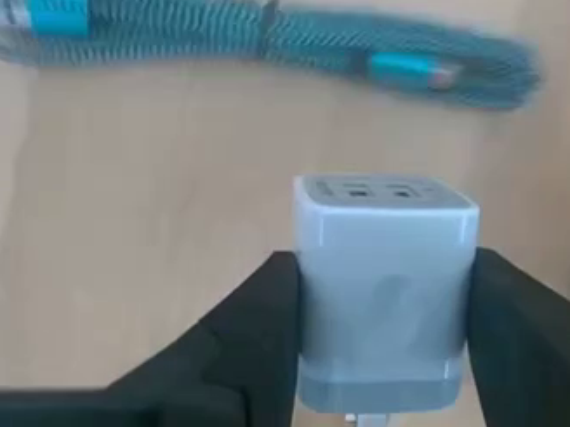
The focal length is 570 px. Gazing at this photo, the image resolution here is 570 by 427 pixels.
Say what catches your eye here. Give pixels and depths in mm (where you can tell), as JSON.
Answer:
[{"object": "small white-grey plug-in charger block", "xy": [388, 302], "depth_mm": 95}, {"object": "teal braided cable", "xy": [256, 26]}]

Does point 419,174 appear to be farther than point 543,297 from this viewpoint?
Yes

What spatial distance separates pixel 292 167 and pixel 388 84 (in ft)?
0.130

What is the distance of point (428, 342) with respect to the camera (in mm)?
96

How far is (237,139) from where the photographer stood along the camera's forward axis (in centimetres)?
17.8

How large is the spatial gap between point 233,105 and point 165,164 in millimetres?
28

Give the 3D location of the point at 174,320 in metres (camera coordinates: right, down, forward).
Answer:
(-0.036, 0.035, 0.188)

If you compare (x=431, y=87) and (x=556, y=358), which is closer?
(x=556, y=358)

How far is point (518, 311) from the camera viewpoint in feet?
0.257

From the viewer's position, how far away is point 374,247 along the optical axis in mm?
94

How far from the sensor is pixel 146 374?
0.214 feet

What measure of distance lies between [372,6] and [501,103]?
4.9 cm

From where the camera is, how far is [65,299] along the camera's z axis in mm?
187

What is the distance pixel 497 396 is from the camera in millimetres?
81

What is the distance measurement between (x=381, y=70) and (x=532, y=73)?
0.149 ft

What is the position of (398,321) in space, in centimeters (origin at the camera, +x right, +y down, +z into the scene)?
(1.9, 1.8, 9.6)

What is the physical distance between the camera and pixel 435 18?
0.172 metres
